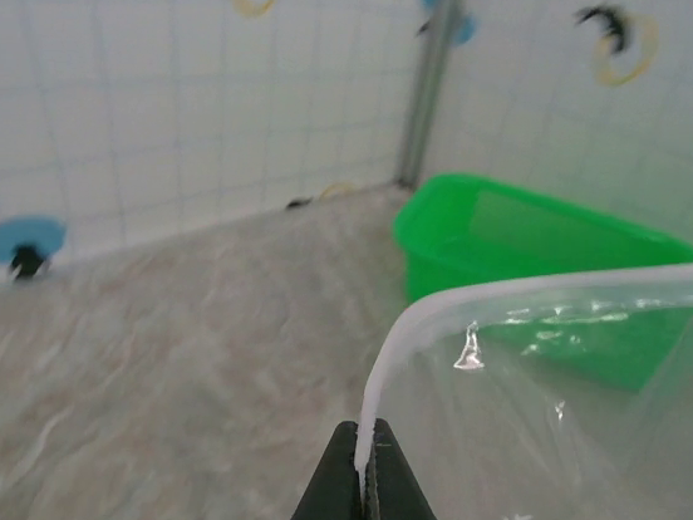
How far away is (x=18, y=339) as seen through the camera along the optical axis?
0.474 metres

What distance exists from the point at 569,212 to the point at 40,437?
66.2 centimetres

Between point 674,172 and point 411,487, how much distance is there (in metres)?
0.711

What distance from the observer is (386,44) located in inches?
30.51

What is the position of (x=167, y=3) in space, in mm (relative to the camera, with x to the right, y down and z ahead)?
(-194, -278, 543)

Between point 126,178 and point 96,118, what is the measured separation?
8.0cm

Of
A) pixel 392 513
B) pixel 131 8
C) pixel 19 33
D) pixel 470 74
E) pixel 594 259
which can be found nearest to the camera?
pixel 392 513

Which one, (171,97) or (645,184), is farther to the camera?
(645,184)

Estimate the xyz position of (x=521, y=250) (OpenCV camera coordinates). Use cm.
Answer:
(26.1, -1.4, 72.8)

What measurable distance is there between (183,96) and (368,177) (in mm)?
386

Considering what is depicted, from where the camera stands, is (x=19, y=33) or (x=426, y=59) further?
(x=426, y=59)

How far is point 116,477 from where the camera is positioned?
14.68 inches

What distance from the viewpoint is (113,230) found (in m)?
0.630

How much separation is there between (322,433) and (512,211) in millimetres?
446

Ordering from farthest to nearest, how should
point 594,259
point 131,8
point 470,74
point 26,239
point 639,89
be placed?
1. point 470,74
2. point 594,259
3. point 639,89
4. point 26,239
5. point 131,8

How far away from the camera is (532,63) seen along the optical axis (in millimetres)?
728

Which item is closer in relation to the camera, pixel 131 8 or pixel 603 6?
pixel 131 8

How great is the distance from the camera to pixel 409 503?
62 mm

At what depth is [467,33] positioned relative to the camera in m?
0.794

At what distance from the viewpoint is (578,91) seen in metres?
0.690

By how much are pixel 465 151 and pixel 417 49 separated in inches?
7.32

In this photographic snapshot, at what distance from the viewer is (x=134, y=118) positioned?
580 millimetres

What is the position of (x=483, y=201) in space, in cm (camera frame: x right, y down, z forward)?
(20.2, -8.5, 72.3)
